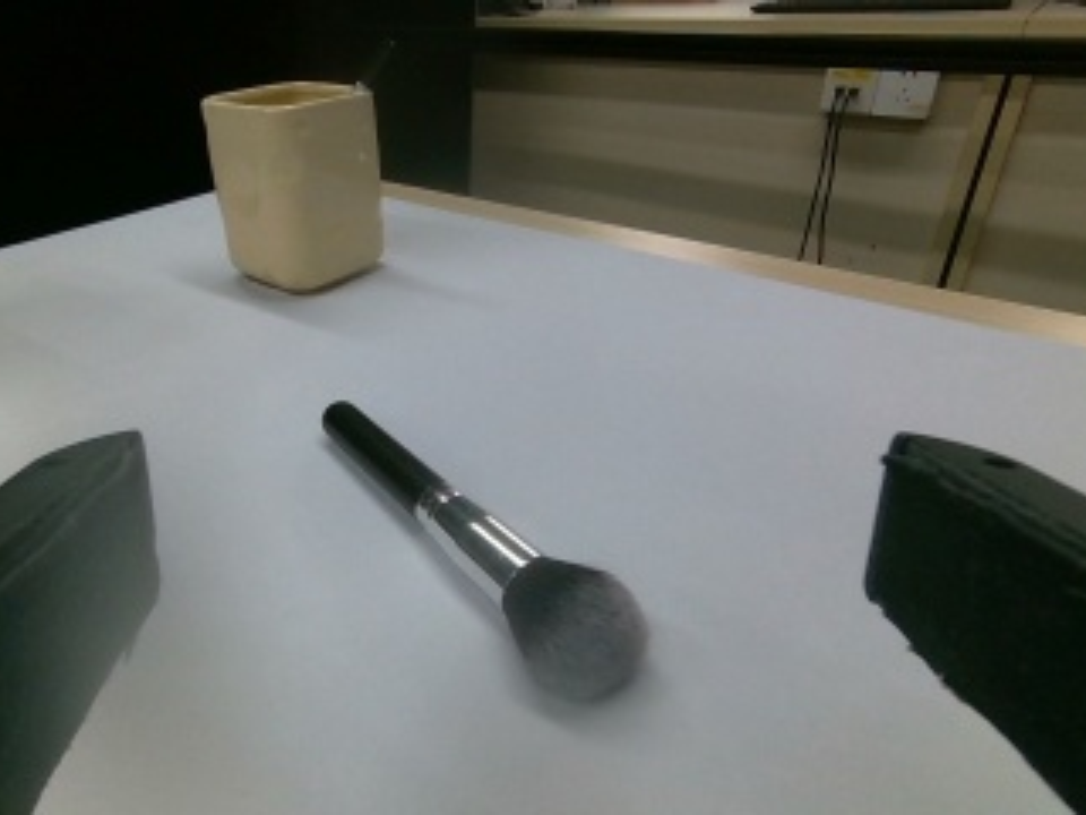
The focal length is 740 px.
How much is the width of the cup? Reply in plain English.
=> Around 9.8 cm across.
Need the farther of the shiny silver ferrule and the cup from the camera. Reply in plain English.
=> The farther one is the cup.
